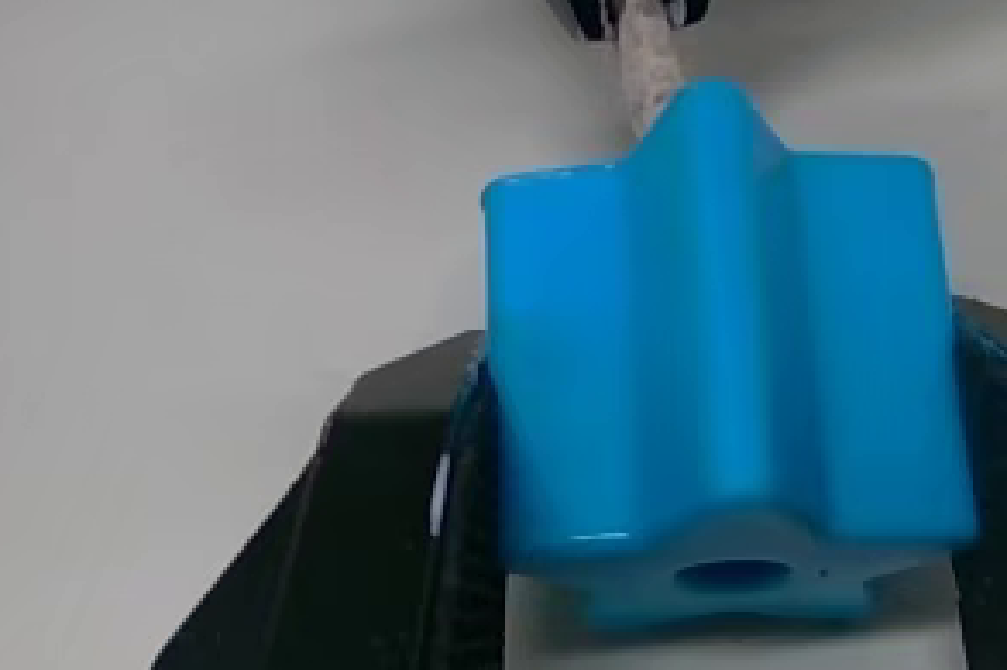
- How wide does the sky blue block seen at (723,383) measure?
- Something like 3.0 centimeters.
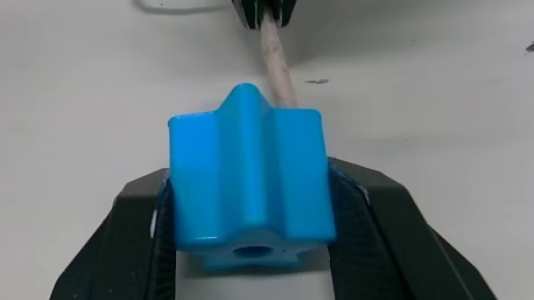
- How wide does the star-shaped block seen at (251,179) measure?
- Something like 3.0 centimeters.
